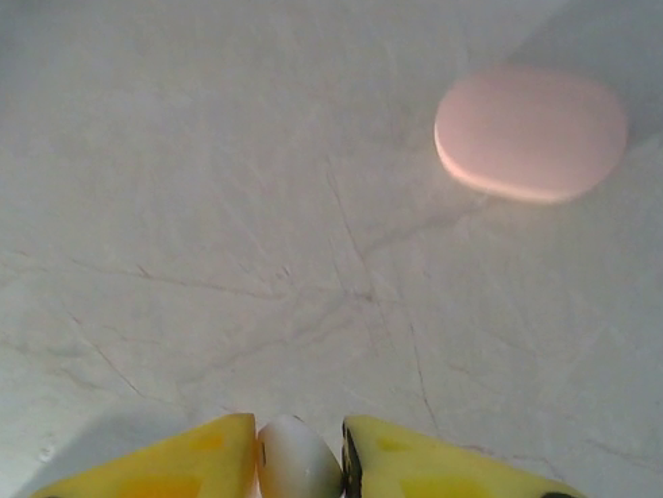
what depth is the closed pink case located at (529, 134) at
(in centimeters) 17.7 centimeters.
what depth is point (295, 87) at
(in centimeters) 22.0 centimeters.
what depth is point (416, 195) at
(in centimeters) 20.7 centimeters.
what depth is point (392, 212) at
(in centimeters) 20.9 centimeters.
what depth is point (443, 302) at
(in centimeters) 20.3 centimeters.
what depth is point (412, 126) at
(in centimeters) 21.0 centimeters.
